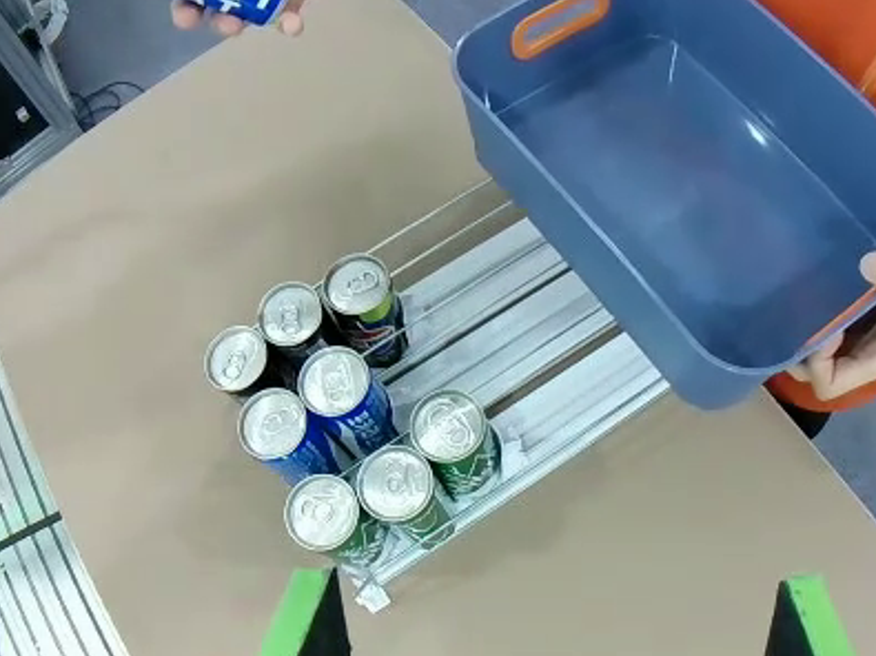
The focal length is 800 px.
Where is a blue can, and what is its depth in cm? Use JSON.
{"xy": [340, 393], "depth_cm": 54.1}
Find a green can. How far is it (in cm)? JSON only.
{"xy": [327, 517], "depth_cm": 51.0}
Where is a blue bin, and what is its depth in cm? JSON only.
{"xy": [715, 182], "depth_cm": 52.4}
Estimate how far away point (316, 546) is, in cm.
50.5
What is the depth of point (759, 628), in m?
0.61
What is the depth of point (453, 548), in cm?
64.3
